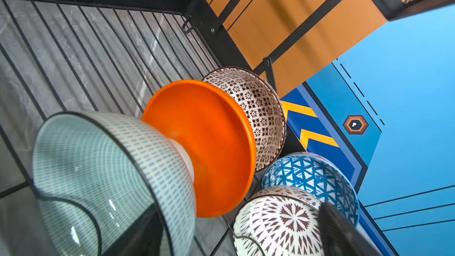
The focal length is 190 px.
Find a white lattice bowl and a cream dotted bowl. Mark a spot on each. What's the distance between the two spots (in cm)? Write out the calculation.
White lattice bowl: pixel (278, 226), depth ≈ 22.6 cm
Cream dotted bowl: pixel (258, 109), depth ≈ 20.9 cm
Gap in the image plane ≈ 13.3 cm
Depth gap = 22.6 − 20.9 = 1.7 cm
Distance = √(gap in the image plane² + depth gap²) = √(13.3² + 1.7²) = 13.4 cm
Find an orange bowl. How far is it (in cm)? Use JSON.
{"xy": [202, 144], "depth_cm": 19.8}
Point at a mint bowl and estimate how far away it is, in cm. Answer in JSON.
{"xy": [106, 174], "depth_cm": 12.9}
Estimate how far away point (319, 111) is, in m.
0.43
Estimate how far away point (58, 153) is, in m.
0.12
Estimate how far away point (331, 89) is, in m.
0.41
